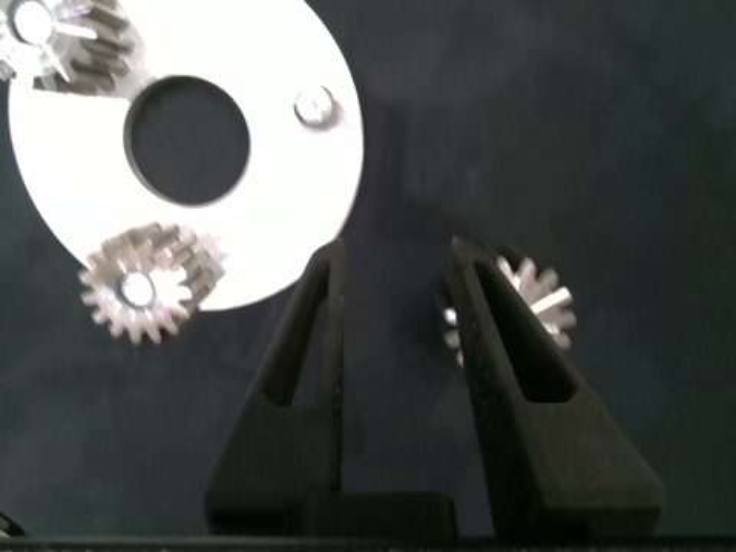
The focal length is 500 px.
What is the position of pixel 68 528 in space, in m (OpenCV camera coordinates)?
(-0.157, 0.132, 0.252)

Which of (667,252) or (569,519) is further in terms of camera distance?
(667,252)

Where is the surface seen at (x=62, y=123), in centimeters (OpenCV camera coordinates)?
(-11.9, -5.9, 18.8)

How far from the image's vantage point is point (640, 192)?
0.205m

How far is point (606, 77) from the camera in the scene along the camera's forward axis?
0.634ft

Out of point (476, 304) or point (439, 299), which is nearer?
point (476, 304)

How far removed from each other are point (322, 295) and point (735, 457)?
0.242 m

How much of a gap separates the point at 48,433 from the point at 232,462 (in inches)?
8.77

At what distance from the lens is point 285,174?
19.7cm

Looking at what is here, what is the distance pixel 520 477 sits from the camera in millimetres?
72

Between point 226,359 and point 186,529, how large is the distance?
101 mm

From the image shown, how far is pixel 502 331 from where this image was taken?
0.101 meters

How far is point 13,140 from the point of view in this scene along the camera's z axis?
19.1 centimetres

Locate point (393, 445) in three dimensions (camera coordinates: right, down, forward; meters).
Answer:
(0.012, 0.081, 0.239)

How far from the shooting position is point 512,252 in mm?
212

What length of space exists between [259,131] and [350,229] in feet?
0.175

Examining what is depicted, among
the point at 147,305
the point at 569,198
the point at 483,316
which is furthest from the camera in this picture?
the point at 569,198

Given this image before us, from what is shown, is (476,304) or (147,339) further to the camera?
(147,339)

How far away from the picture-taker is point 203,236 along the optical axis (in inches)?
7.97

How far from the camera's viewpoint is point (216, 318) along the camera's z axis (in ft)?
0.723

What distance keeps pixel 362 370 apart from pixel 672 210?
0.147 metres

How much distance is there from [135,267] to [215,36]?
0.090 metres

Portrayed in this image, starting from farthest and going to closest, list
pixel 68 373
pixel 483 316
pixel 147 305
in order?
1. pixel 68 373
2. pixel 147 305
3. pixel 483 316
